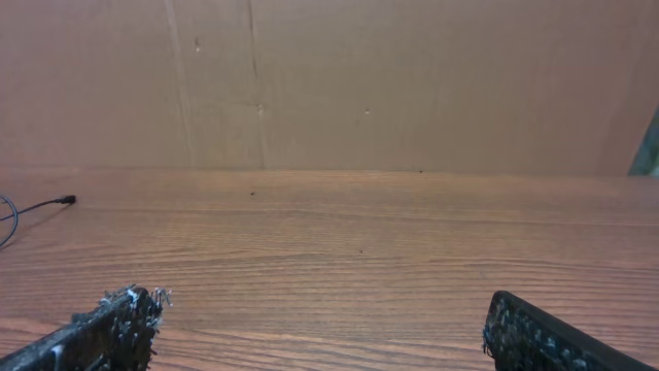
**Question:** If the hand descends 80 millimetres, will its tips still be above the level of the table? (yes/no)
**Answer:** yes

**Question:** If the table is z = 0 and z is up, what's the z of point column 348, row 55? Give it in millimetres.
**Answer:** It's 203 millimetres up.

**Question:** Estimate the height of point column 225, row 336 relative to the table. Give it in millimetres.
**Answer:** Its height is 0 millimetres.

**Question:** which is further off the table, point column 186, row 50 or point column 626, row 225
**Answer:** It's point column 186, row 50.

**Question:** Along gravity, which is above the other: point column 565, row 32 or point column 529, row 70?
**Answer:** It's point column 565, row 32.

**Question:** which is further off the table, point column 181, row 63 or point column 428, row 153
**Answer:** Point column 181, row 63 is higher.

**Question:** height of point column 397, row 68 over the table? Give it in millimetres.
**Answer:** Its height is 182 millimetres.

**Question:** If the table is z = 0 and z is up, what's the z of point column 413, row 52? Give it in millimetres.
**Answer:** Its height is 206 millimetres.

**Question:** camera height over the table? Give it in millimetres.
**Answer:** The camera is at 253 millimetres.

